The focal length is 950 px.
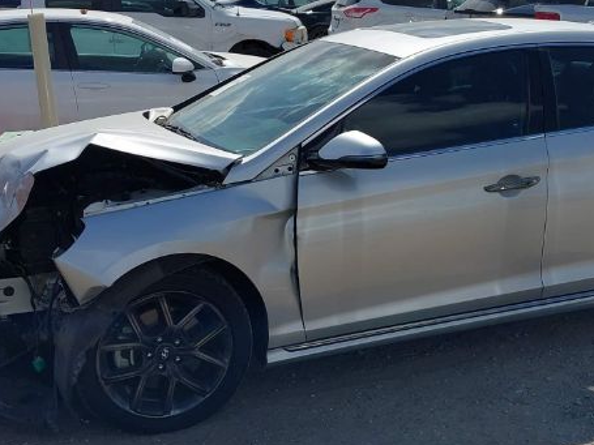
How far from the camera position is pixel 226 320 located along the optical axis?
13.6 ft

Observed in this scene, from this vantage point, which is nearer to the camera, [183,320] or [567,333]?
[183,320]

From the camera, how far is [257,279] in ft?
13.6

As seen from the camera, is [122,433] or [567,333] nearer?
[122,433]

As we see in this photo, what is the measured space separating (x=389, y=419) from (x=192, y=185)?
136 cm

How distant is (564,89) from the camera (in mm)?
4687

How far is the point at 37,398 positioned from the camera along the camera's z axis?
4.22m

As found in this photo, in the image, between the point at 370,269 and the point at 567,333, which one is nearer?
the point at 370,269

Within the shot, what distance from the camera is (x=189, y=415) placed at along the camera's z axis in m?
4.19

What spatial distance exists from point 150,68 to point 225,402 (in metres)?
5.14

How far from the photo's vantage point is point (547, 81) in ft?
15.3

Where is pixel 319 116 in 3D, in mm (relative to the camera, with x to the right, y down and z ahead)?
(100, -477, 4281)

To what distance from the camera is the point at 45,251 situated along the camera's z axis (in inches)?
173

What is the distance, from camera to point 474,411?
4.32m

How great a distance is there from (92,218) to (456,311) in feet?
5.69

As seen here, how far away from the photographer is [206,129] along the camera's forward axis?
4.78 metres

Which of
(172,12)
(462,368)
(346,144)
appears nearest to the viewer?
(346,144)

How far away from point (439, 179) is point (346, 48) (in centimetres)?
106

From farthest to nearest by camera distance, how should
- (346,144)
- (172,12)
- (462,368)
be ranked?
(172,12)
(462,368)
(346,144)

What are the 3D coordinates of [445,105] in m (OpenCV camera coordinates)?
(0.71, -0.56, 4.48)

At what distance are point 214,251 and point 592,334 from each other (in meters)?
2.27

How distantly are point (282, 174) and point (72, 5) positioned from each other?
9.09 metres

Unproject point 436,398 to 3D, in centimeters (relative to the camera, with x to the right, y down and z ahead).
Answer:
(65, 82, 445)
